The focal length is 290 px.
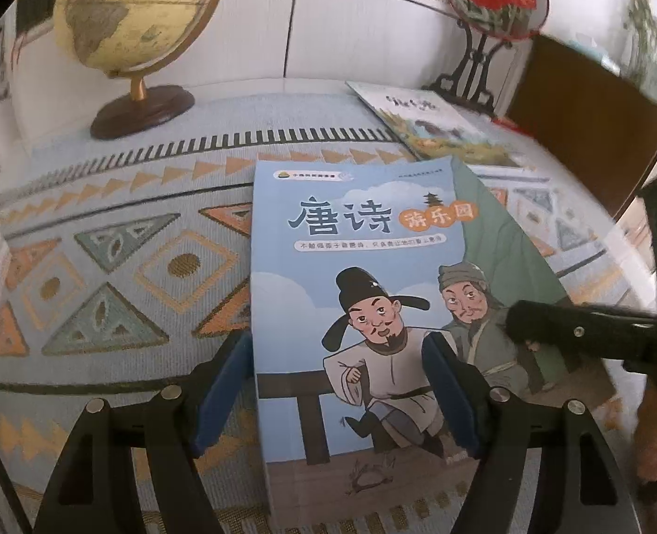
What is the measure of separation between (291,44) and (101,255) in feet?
1.316

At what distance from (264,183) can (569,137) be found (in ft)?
1.914

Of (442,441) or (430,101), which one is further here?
(430,101)

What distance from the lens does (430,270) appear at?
0.513 ft

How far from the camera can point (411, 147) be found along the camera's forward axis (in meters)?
0.260

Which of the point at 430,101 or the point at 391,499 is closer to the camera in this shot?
the point at 391,499

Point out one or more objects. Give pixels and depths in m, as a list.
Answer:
- Tang poetry book (358, 304): 0.139 m

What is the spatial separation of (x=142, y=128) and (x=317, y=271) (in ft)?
0.840

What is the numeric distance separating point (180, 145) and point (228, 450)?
0.241 m

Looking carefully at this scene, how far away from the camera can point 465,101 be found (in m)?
0.427

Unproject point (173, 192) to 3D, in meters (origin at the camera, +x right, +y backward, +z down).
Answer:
(-0.111, -0.180, -0.053)

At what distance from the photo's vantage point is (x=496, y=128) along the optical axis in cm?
39.4

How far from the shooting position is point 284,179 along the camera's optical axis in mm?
192

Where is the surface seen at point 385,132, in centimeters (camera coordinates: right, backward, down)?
(6.1, -28.3, -14.5)

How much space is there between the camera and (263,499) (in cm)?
8.4

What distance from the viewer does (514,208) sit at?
23.6 cm

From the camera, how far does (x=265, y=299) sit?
136 millimetres

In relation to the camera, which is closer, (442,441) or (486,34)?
(442,441)
